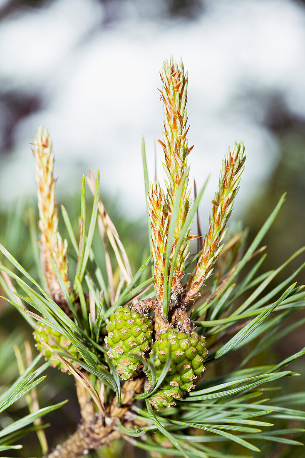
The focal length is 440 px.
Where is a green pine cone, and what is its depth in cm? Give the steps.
Location: (179, 365)
Edges: (162, 409), (188, 333)
Span in pixels = √((188 - 162)² + (409 - 333)²) = 80 px
Actual span ≈ 3.1 cm
Distance from the camera = focal length · actual span / span in pixels = 440 · 3.1 / 80 = 17.1 cm
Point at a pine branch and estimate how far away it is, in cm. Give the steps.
Location: (177, 154)
Edges: (171, 58), (178, 287)
Span in pixels = √((178 - 171)² + (287 - 58)²) = 229 px
Actual span ≈ 8.1 cm
Distance from the camera = focal length · actual span / span in pixels = 440 · 8.1 / 229 = 15.6 cm
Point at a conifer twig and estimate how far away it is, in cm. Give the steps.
Location: (49, 216)
Edges: (39, 127), (58, 304)
Span in pixels = √((58 - 39)² + (304 - 127)²) = 178 px
Actual span ≈ 7.9 cm
Distance from the camera = focal length · actual span / span in pixels = 440 · 7.9 / 178 = 19.5 cm
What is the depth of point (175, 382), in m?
0.170
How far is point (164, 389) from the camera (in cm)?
17.3
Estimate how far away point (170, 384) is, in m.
0.171
